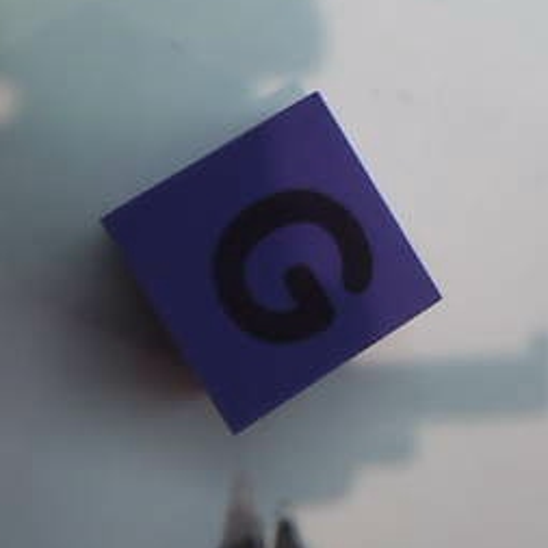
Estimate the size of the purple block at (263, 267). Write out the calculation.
Real size ≈ 4.9 cm
Edge pixels: (168, 326), (381, 196)
Size in pixels = √((381 - 168)² + (326 - 196)²) = 250 px
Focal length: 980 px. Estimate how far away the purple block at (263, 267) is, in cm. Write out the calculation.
Distance = focal length · real size / size in pixels = 980 · 4.9 / 250 = 19.2 cm
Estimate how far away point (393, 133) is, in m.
0.254
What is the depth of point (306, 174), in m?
0.199
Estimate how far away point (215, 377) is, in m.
0.194
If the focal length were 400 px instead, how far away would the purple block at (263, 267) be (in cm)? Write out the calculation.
Distance = focal length · real size / size in pixels = 400 · 4.9 / 250 = 7.8 cm
